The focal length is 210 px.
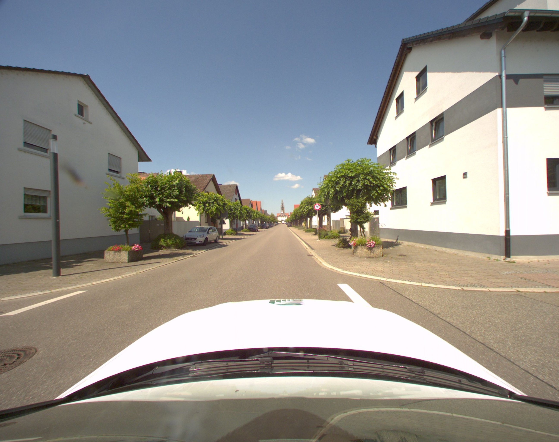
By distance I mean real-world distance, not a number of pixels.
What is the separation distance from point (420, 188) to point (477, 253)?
4.34 m

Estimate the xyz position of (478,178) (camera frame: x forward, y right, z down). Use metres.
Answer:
(7.81, 7.29, -1.53)

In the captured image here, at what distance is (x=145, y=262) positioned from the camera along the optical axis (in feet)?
31.1

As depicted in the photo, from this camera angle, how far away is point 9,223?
27.1ft

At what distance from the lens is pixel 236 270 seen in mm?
7021

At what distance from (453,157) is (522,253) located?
169 inches

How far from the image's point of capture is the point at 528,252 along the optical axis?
277 inches

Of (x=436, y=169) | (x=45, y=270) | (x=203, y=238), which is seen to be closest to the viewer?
(x=45, y=270)

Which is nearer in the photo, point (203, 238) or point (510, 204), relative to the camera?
point (510, 204)

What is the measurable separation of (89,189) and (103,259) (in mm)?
4349

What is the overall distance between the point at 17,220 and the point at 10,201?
77cm

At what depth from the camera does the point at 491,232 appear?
7411mm

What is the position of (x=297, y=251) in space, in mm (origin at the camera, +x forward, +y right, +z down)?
(12214, 794, 1818)

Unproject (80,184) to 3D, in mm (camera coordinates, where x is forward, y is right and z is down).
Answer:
(11168, -10829, -1848)

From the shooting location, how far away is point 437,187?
41.0 feet

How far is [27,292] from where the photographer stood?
5473mm

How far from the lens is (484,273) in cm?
580

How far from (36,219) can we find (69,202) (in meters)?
1.54

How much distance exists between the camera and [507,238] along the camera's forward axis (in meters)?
6.99

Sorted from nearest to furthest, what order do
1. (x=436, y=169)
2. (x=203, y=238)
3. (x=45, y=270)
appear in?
(x=45, y=270), (x=436, y=169), (x=203, y=238)

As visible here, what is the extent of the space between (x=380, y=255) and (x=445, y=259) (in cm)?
221

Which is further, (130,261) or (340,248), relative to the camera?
(340,248)

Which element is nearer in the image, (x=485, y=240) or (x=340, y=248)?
(x=485, y=240)
